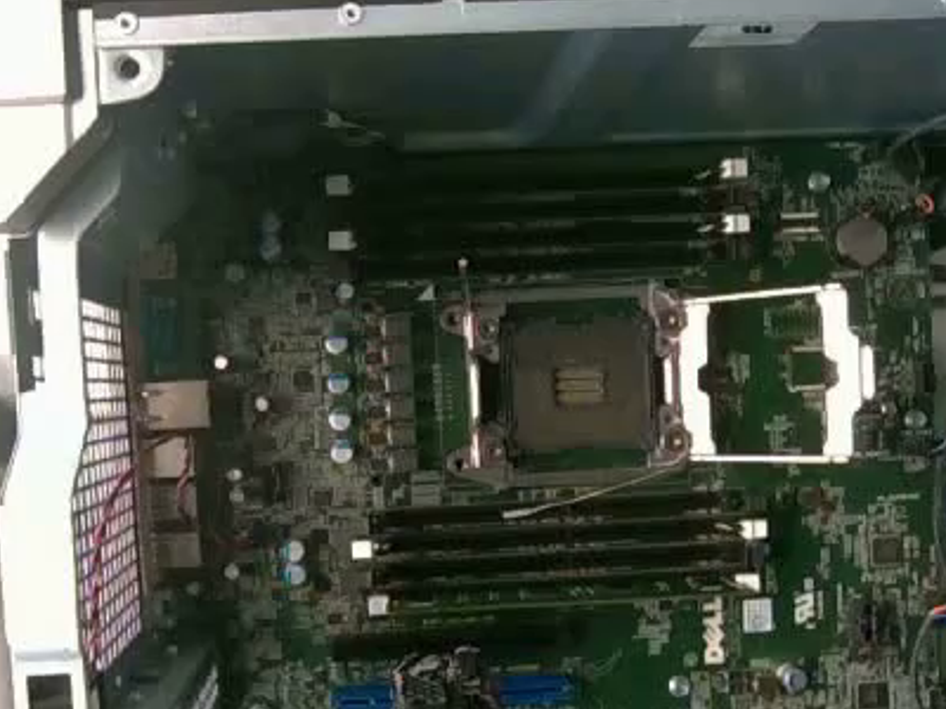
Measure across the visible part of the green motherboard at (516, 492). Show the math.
Real size ≈ 30.3 cm
Edges: (147, 492), (928, 492)
Size in pixels = 928 - 147 = 781 px
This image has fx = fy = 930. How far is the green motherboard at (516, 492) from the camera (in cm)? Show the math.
Distance = focal length · real size / size in pixels = 930 · 30.3 / 781 = 36.1 cm
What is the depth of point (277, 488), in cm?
35.3
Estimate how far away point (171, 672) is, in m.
0.309
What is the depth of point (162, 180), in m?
0.274
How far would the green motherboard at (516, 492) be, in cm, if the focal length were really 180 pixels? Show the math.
Distance = focal length · real size / size in pixels = 180 · 30.3 / 781 = 7.0 cm
